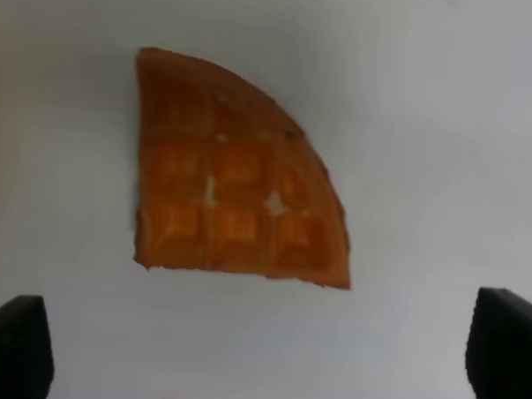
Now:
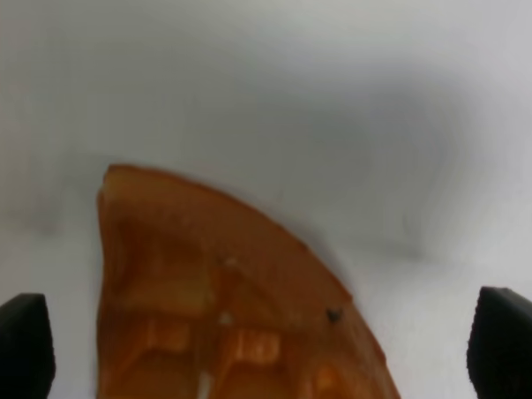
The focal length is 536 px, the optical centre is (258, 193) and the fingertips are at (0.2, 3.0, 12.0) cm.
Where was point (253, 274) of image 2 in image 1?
[237, 106]
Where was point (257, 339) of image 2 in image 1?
[242, 150]
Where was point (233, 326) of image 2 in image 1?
[226, 142]
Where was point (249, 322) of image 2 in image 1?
[236, 139]
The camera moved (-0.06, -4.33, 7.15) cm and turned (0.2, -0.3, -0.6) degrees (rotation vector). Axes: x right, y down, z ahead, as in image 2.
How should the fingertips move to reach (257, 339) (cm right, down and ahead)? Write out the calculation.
In image 1: (242, 150)
Lens distortion: small
With the camera's turn undone = (242, 150) rotated by (-0.2, 0.3, 0.6) degrees = (245, 152)
Parallax in y = 152 - 339 = -187 px
Pixels from centre = 152 - 193 = -41 px
Depth = (focal length · move down - pixels from centre · move ahead) / parallax = (536 · (-4.33) - (-41) · 7.15) / (-187) = (-2320.88 - (-293.15)) / (-187) = -2027.73 / (-187) = 10.8 cm
Right of the camera = (x - centre x) · depth / focal length = (257 - 258) · 10.8 / 536 = 0.0 cm
Down from the camera = (y - centre y) · depth / focal length = (339 - 193) · 10.8 / 536 = 2.9 cm
Offset = (right, down, depth) - fingertips = (0.0, 2.9, 10.8) - (0.2, 3.0, 12.0) = (-0.2, -0.1, -1.2) cm
Would closing now pinch that exact spot? yes
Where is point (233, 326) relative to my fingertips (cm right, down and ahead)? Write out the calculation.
In image 1: (226, 142)
Lens distortion: small
With the camera's turn undone = (226, 142) rotated by (-0.2, 0.3, 0.6) degrees = (229, 144)
Parallax in y = 144 - 326 = -182 px
Pixels from centre = 144 - 193 = -49 px
Depth = (focal length · move down - pixels from centre · move ahead) / parallax = (536 · (-4.33) - (-49) · 7.15) / (-182) = (-2320.88 - (-350.35)) / (-182) = -1970.53 / (-182) = 10.8 cm
Right of the camera = (x - centre x) · depth / focal length = (233 - 258) · 10.8 / 536 = -0.5 cm
Down from the camera = (y - centre y) · depth / focal length = (326 - 193) · 10.8 / 536 = 2.7 cm
Offset = (right, down, depth) - fingertips = (-0.5, 2.7, 10.8) - (0.2, 3.0, 12.0) = (-0.7, -0.3, -1.2) cm
Would closing now pinch that exact spot? yes
